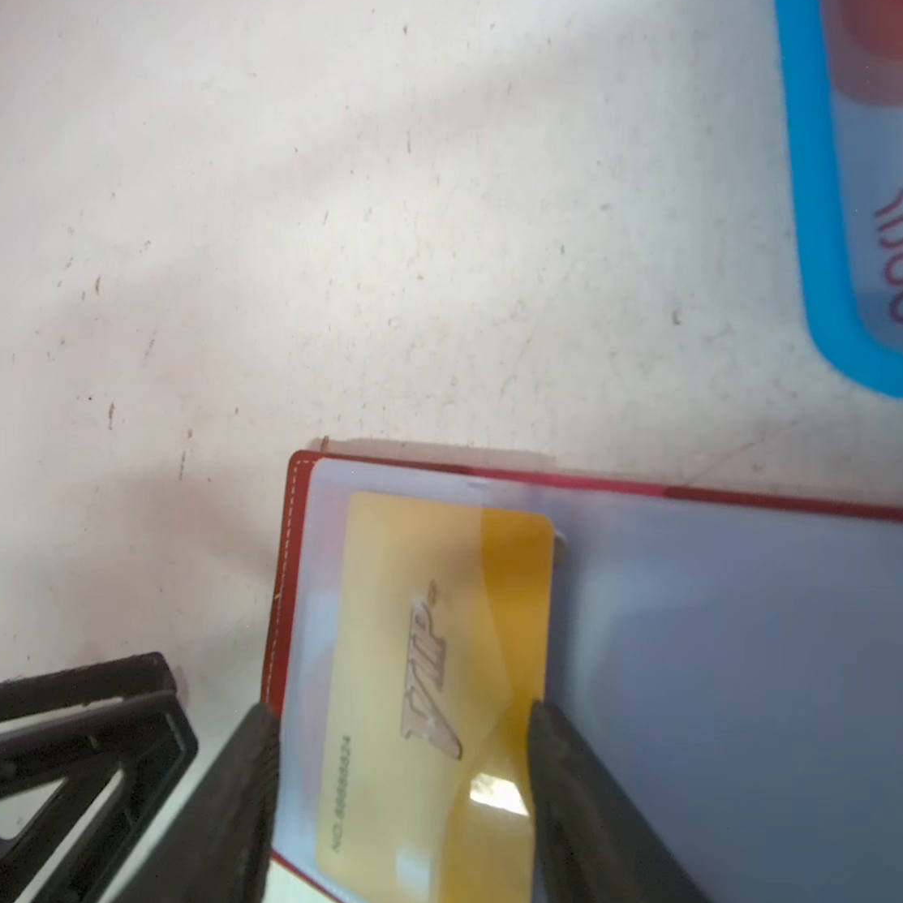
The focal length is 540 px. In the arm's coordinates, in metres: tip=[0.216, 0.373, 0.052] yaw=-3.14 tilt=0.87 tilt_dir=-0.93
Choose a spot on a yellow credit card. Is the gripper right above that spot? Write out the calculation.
Yellow credit card: pixel (447, 570)
Going straight down, the gripper lands at: (466, 694)
Error right in the image ≈ -0.004 m
Error up in the image ≈ 0.024 m
Image right, in the arm's axes = (cos(yaw), sin(yaw)) = (cos(-3.14), sin(-3.14)) = (-1.000, -0.002)
Image up, in the arm's axes = (-sin(yaw), cos(yaw)) = (0.002, -1.000)
Move = error right × image right + error up × image up = -0.004 × (-1.000, -0.002) + 0.024 × (0.002, -1.000) = (0.004, -0.024) m
Goal = tip + move = (0.216, 0.373) + (0.004, -0.024) = (0.220, 0.349) m
Distance to move = √(0.004² + (-0.024)²) = 0.024 m
Lined up (within 0.02 m)? 0.024 ≥ 0.02, so no
